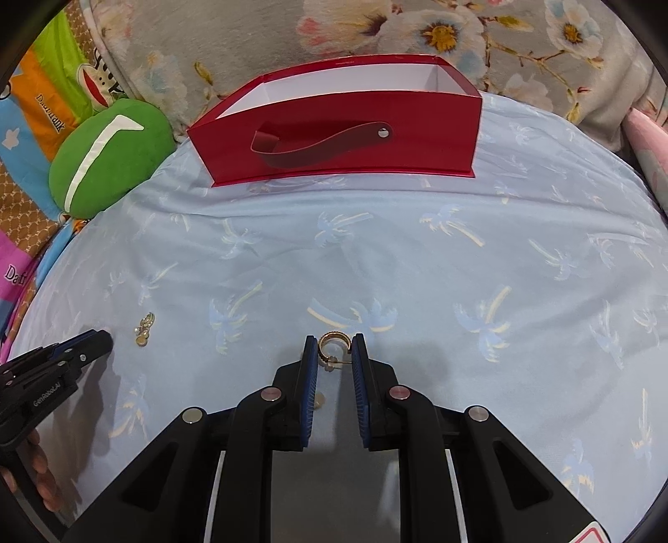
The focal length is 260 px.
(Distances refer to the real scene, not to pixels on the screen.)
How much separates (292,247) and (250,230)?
4.8 centimetres

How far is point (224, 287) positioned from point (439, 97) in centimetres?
23.7

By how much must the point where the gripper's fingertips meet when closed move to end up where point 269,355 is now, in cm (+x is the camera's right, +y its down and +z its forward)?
(-3.8, 0.5, 0.8)

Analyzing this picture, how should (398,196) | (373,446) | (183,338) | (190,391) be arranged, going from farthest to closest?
(398,196)
(183,338)
(190,391)
(373,446)

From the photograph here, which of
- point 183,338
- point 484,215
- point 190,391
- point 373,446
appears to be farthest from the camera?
point 484,215

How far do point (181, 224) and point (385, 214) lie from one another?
0.673 ft

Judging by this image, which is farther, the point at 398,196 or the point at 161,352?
the point at 398,196

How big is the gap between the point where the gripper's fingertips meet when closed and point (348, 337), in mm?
12

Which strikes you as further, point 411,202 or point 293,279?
point 411,202

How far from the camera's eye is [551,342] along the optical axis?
4.36 inches

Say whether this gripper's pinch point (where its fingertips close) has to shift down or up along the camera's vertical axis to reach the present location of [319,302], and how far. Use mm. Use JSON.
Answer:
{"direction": "up", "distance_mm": 23}

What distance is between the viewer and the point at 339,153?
233mm

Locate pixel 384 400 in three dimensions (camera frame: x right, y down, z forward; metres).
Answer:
(0.015, 0.037, 0.074)

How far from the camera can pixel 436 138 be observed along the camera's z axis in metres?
0.21

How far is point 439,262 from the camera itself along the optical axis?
16.4cm

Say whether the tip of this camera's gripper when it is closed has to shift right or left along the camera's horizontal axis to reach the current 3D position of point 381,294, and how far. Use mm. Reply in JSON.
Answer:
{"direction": "right", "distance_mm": 26}

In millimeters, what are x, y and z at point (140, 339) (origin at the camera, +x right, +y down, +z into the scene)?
(-150, 45, 153)

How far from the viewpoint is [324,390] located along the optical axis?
12.0 cm

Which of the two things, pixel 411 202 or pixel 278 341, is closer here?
pixel 278 341

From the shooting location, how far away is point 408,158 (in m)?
0.24

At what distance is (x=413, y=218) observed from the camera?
0.644 ft

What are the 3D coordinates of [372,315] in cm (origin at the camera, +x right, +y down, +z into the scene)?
(2.1, 2.0, 14.5)

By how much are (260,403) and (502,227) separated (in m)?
0.21

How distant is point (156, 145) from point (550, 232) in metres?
0.73

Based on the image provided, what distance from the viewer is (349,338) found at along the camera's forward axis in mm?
132

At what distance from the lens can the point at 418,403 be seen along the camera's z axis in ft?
0.23

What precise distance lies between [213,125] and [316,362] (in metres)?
0.27
